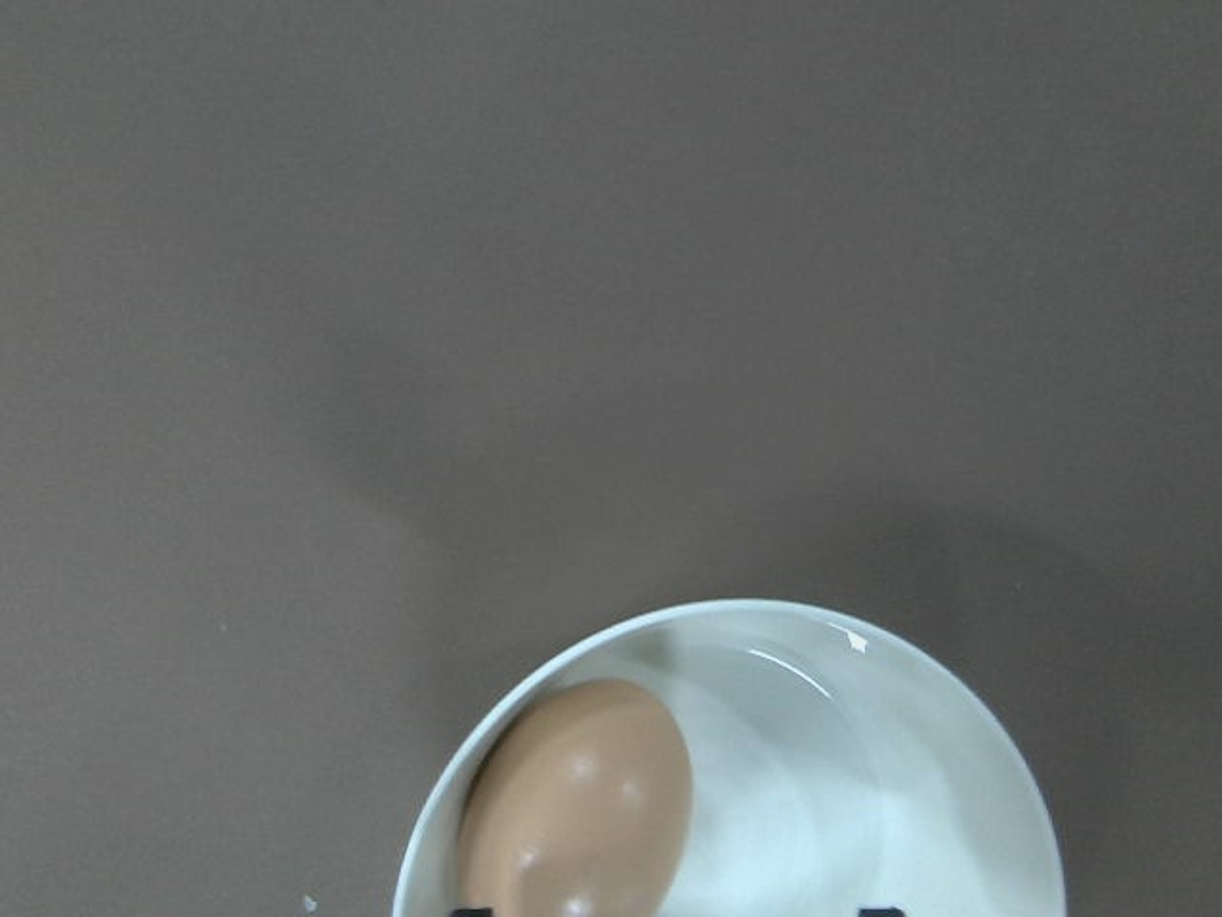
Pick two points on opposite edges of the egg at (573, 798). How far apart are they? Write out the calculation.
Real size ≈ 4.2 cm
Edge pixels: (468, 798), (690, 798)
Apparent size = 690 − 468 = 222 px
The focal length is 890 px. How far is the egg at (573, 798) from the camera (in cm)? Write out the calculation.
Depth = focal length × real size ÷ apparent size = 890 × 4.2 ÷ 222 = 16.8 cm
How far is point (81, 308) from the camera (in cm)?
18.7
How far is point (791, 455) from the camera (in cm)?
20.0
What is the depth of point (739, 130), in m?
0.199
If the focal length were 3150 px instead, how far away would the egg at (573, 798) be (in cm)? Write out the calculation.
Depth = focal length × real size ÷ apparent size = 3150 × 4.2 ÷ 222 = 59.6 cm
